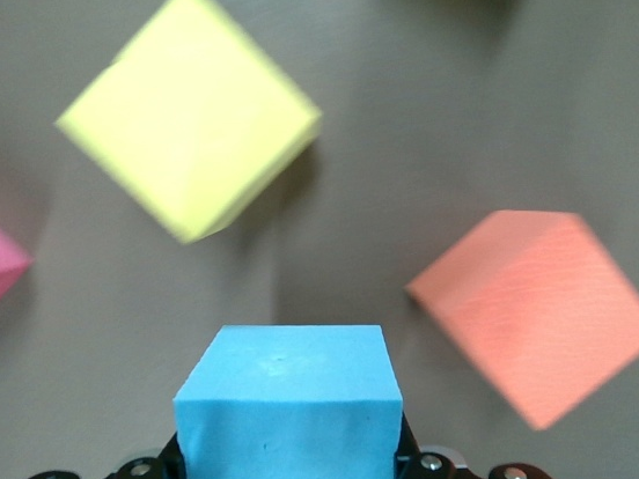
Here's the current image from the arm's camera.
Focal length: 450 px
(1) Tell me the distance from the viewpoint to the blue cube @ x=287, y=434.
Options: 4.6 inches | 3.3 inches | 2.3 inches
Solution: 4.6 inches
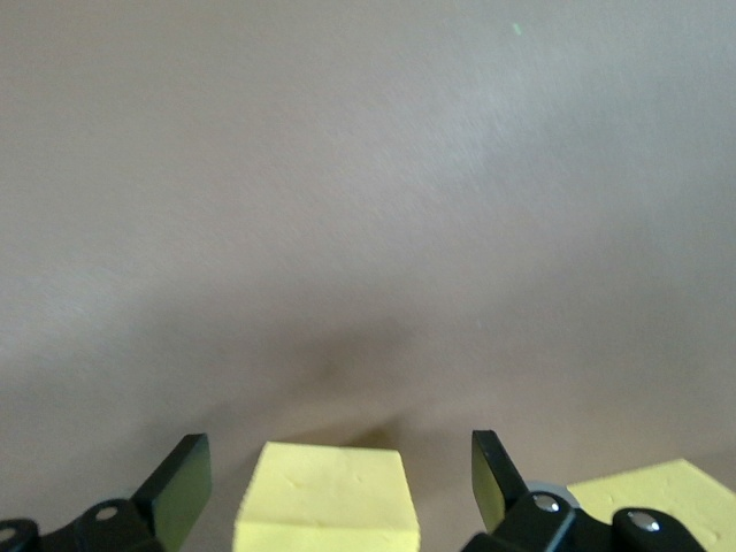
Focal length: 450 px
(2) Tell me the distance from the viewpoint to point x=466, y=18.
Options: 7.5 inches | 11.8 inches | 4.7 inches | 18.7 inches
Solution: 7.5 inches
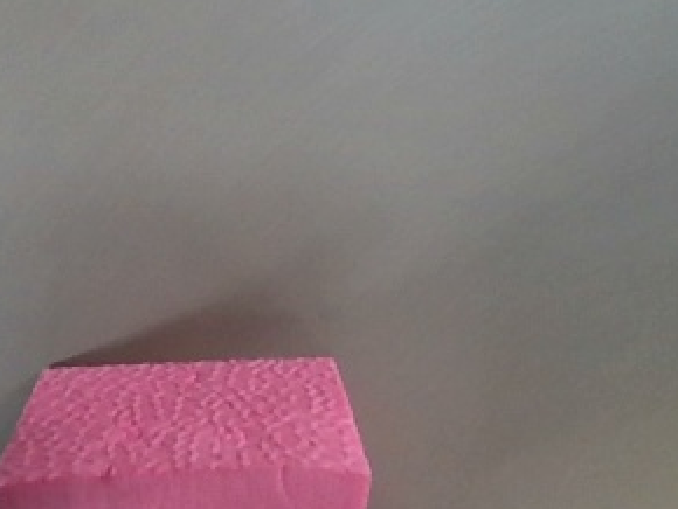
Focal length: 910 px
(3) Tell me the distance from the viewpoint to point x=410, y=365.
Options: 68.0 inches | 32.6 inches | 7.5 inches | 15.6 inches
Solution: 7.5 inches
